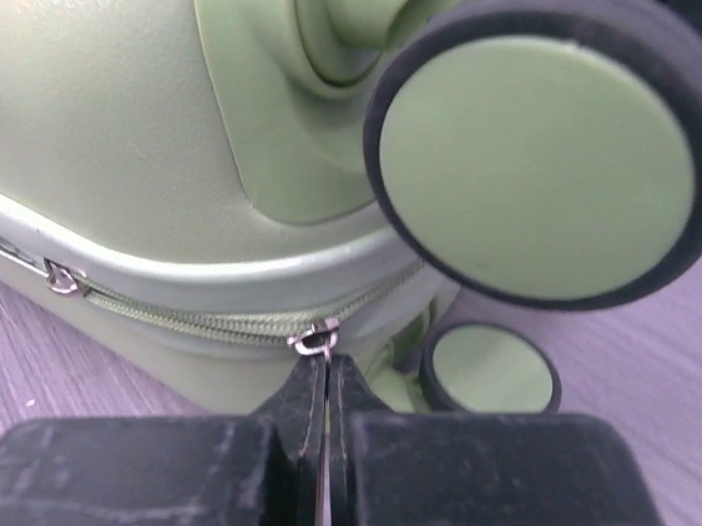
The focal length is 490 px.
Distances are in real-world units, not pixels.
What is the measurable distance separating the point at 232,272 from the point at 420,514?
9.4cm

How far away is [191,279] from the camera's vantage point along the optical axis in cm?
12.0

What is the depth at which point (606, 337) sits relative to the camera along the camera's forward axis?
24.5 cm

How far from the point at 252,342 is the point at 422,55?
0.087 meters

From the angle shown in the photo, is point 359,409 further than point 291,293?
No

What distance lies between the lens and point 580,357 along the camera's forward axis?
0.238 metres

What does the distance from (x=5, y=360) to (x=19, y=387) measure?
21 millimetres

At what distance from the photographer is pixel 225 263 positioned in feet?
0.392

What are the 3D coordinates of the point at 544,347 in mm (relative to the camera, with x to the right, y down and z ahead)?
(94, 41, 241)

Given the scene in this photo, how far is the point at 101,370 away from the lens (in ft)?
0.787

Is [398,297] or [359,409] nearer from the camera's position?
[359,409]

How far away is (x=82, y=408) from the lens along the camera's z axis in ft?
0.748

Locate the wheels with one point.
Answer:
(539, 142)

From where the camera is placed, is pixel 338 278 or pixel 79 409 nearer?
pixel 338 278

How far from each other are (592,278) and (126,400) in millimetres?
219

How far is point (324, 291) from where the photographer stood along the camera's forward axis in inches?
4.94

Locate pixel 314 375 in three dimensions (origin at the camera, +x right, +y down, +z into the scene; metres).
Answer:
(-0.008, 0.025, 0.108)

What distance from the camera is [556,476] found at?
0.031 metres
